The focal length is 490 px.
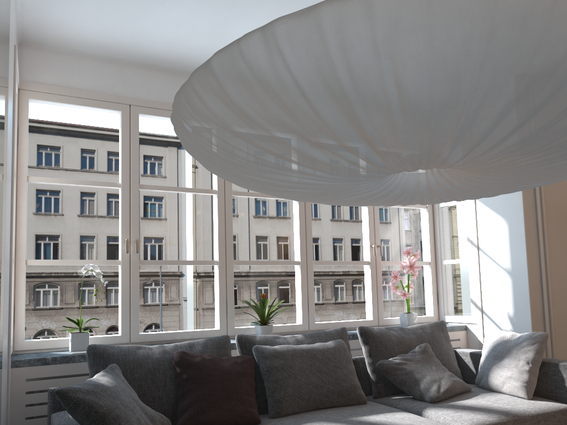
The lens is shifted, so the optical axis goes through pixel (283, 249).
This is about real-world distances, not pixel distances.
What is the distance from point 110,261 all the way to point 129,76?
131cm

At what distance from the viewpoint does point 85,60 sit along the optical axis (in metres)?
3.32

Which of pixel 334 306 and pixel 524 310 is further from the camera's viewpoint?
pixel 334 306

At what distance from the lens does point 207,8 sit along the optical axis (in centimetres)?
283

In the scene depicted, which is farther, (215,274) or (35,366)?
(215,274)

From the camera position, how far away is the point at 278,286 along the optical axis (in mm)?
53344

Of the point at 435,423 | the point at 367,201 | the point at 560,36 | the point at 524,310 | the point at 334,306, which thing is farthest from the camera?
the point at 334,306

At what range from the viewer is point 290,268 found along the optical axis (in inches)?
2106

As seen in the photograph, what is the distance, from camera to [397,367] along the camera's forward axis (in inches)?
127

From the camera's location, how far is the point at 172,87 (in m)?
3.58

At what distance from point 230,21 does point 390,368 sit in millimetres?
2410

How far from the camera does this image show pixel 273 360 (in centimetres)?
290

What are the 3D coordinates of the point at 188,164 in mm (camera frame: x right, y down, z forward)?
(-5540, -4943, 28567)

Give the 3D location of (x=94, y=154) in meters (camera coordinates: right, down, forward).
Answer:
(-21.73, -10.88, 56.26)

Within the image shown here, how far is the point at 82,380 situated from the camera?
284 centimetres

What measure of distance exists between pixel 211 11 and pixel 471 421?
108 inches

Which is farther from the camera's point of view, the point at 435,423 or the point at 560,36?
the point at 435,423

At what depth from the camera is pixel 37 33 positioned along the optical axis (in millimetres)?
3054

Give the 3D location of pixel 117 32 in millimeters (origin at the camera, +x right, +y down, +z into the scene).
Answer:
(-1041, -1359, 3073)

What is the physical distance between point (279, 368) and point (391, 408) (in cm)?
71

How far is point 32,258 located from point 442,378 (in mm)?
59027

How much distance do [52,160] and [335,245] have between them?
110 feet

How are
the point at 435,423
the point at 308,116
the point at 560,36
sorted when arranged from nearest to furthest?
the point at 560,36 < the point at 308,116 < the point at 435,423
